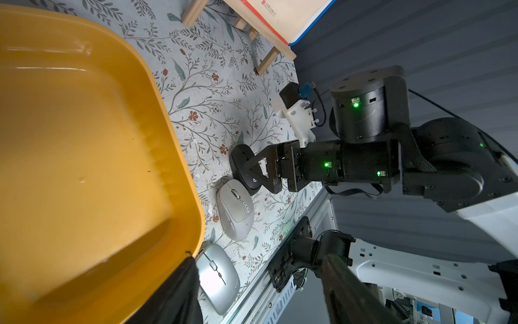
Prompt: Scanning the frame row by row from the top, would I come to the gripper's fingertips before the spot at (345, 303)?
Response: yes

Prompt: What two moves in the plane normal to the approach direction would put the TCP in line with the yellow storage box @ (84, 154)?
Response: left 18.2 cm, then up 0.9 cm

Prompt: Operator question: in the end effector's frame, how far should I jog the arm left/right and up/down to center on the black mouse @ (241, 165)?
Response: left 2.9 cm, then down 6.5 cm

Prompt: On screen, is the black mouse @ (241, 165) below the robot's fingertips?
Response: no

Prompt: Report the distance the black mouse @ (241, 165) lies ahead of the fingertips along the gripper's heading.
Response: 22.8 cm

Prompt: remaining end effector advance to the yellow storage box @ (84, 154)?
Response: 11.1 cm

